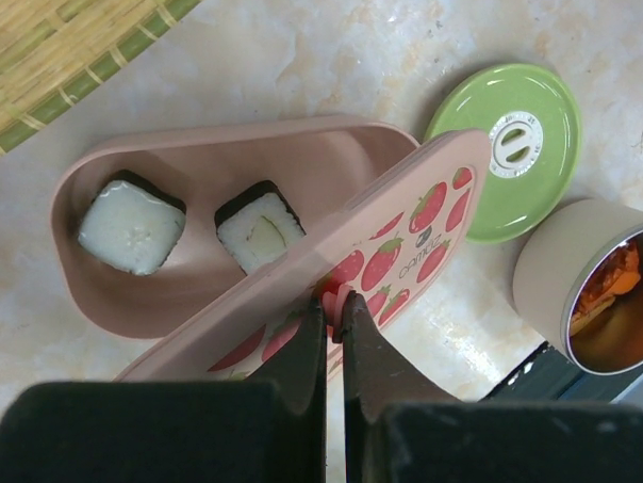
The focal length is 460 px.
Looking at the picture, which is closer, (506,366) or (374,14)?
(374,14)

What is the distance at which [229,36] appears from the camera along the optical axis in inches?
9.36

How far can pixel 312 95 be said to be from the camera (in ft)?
0.85

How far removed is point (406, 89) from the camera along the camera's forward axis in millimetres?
272

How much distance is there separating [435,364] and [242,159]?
221 mm

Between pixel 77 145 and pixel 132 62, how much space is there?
2.00 inches

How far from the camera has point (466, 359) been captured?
367mm

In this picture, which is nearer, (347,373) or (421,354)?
(347,373)

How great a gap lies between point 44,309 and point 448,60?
27.5cm

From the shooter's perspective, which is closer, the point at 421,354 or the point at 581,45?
the point at 581,45

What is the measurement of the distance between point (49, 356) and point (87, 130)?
137mm

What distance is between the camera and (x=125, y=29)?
21.6 cm

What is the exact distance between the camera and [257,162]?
0.26 metres

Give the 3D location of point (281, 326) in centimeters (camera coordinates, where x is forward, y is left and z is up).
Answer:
(14.7, 1.3, -2.7)

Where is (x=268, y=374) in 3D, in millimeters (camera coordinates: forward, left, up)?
(86, 10, -25)

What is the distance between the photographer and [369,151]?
0.28m

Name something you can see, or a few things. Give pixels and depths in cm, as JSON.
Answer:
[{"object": "pink lunch box", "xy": [199, 166], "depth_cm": 25.6}]

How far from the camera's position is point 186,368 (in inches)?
5.13
